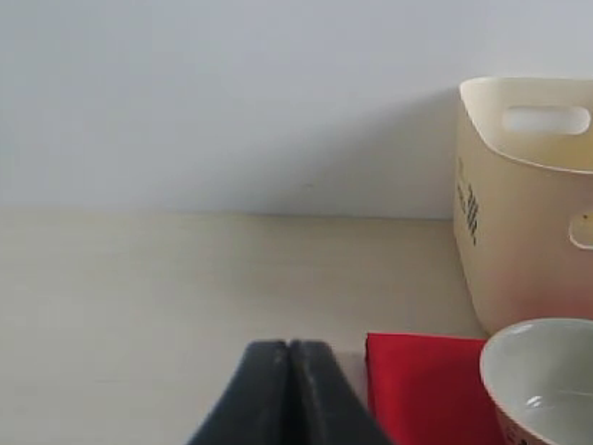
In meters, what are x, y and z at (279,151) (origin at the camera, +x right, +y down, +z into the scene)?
(-0.017, -0.069, 0.685)

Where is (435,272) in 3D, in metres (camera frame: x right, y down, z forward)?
(0.121, 0.043, 0.616)

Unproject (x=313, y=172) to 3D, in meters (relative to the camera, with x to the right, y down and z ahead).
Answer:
(0.017, -0.049, 0.694)

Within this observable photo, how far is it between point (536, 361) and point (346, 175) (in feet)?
1.004

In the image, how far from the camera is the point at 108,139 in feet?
2.252

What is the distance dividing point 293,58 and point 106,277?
0.843 ft

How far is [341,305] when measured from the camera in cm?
56.1

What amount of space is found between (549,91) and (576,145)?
62 mm

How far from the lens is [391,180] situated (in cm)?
69.2

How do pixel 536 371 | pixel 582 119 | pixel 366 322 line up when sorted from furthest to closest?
pixel 582 119 → pixel 366 322 → pixel 536 371

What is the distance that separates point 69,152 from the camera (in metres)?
0.694

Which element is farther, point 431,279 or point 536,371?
point 431,279

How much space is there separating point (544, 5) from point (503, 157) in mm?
218

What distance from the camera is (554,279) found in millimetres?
479

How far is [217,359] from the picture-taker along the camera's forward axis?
0.493 m

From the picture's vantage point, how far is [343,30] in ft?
2.068

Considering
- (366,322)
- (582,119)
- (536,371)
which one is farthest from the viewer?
(582,119)

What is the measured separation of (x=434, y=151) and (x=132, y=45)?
0.299 meters

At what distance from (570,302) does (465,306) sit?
93 millimetres

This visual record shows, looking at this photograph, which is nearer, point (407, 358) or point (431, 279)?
point (407, 358)

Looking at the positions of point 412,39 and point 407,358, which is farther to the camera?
point 412,39

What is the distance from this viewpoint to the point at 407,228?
0.692 metres

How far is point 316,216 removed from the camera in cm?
71.6
